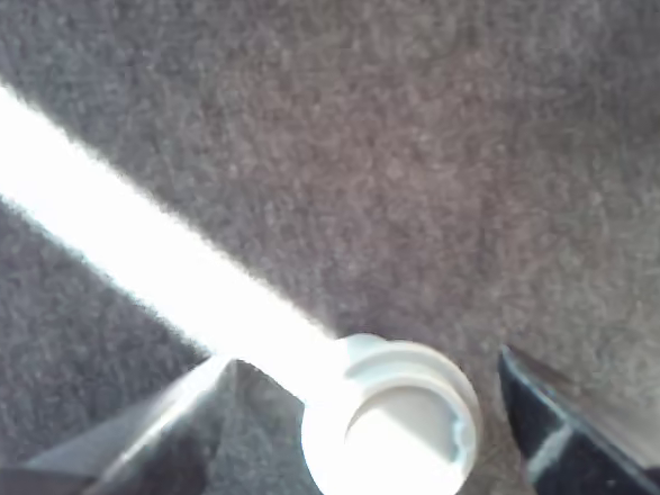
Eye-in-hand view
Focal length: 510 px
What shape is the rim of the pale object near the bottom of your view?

Round, like a circle

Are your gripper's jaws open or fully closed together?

Open, with a gap between them

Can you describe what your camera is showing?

A small whitish, cup-like object sits between the two gripper fingers on a dark, felt-like surface, with a bright band of light running diagonally from the left.

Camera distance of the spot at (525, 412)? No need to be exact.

Roughly 4 inches from the viewpoint.

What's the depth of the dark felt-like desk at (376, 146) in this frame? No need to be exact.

Roughly 5 inches.

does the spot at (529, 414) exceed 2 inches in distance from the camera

yes

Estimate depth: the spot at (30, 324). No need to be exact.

Roughly 5 inches.

